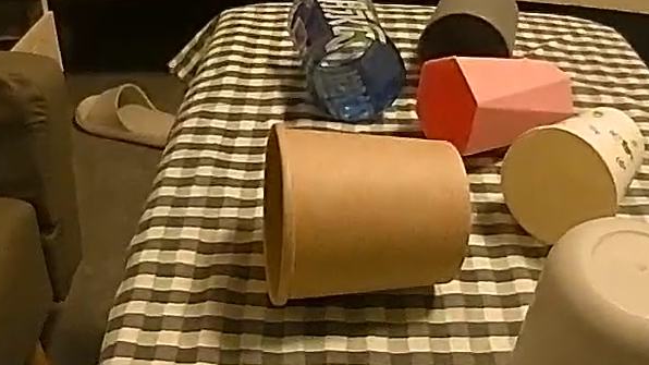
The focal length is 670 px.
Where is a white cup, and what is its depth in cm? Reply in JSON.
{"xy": [602, 347], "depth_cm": 19.8}
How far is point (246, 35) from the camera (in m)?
0.57
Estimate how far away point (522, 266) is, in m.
0.35
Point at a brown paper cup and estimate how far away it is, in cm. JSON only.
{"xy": [363, 216], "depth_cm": 28.8}
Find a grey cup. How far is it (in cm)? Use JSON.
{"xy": [468, 25], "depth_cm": 46.4}
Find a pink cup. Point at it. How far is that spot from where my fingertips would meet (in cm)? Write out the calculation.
Where the fingertips would meet: pixel (314, 362), depth: about 13.1 cm
Pink cup: pixel (493, 101), depth: about 39.7 cm
Forward = object depth - fingertip depth = 39.7 - 13.1 = 26.6 cm
Right of the fingertips: about 10.9 cm
Down from the fingertips: about -8.7 cm
Distance = sqrt(forward^2 + right^2 + down^2) = sqrt(26.6^2 + 10.9^2 + (-8.7)^2) = 30.0 cm
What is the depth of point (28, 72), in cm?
69.6
